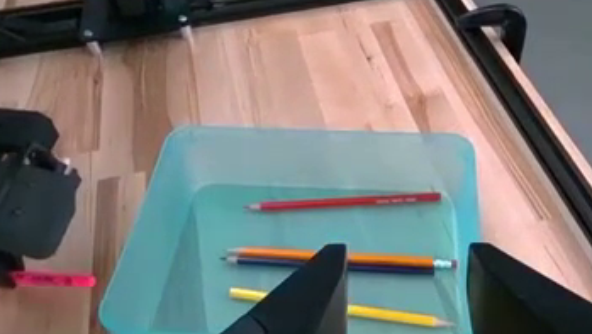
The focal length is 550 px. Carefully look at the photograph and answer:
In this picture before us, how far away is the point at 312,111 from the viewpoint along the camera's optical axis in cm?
58.0

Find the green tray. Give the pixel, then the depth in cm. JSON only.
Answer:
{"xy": [173, 229], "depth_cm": 47.8}

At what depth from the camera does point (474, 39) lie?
24.29 inches

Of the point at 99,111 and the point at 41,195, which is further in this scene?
the point at 99,111

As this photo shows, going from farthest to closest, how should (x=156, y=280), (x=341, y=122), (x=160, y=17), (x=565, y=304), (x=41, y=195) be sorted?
(x=160, y=17) → (x=341, y=122) → (x=156, y=280) → (x=41, y=195) → (x=565, y=304)

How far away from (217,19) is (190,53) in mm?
66

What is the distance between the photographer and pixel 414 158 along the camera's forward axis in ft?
1.544

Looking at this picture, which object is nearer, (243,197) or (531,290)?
(531,290)

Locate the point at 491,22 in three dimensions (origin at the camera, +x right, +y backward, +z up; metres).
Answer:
(0.227, -0.618, 0.167)

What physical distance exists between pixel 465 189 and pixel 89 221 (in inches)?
12.98

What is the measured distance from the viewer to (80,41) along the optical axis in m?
0.665

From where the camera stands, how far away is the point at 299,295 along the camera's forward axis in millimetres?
80

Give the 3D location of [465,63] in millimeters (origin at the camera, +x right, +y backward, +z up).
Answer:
(192, -606, 117)

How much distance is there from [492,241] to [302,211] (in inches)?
6.58

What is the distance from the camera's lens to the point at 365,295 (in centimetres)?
43.3

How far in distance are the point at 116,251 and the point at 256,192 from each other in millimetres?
128

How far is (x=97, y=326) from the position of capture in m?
0.442

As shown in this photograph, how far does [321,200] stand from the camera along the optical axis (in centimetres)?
49.5
